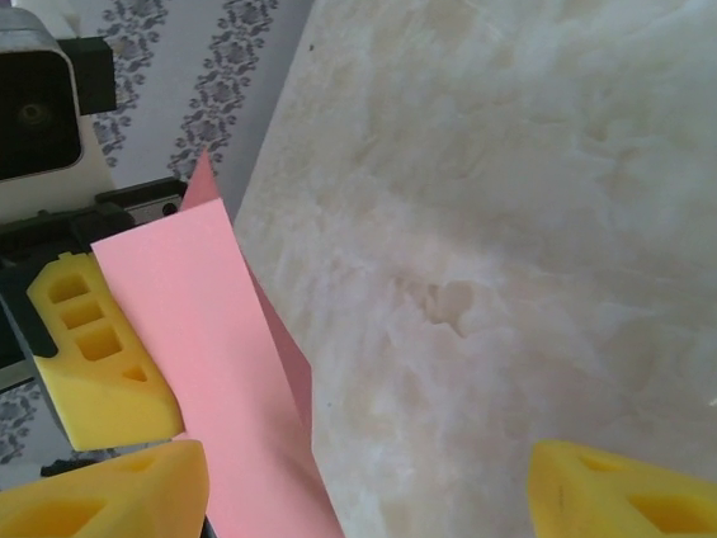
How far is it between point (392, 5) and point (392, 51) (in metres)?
0.06

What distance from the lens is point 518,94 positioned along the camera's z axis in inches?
10.44

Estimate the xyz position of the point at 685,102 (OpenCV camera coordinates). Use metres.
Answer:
(0.122, -0.062, 0.183)

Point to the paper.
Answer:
(201, 347)

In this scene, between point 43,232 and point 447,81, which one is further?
point 447,81

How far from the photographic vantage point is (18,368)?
0.553 ft

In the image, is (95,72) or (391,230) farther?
(391,230)

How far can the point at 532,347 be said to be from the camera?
211 millimetres

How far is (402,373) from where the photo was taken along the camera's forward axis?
280 mm

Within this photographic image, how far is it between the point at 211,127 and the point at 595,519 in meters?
0.72

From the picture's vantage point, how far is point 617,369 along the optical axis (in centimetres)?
17.6

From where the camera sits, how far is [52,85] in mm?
133

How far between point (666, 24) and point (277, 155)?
470mm

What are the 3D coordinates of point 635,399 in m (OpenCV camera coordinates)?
(0.095, 0.045, 0.168)

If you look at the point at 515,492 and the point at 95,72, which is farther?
the point at 515,492

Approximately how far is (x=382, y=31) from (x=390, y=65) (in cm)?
5.6

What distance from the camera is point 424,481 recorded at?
0.24m

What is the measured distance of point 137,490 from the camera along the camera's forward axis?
0.231 ft
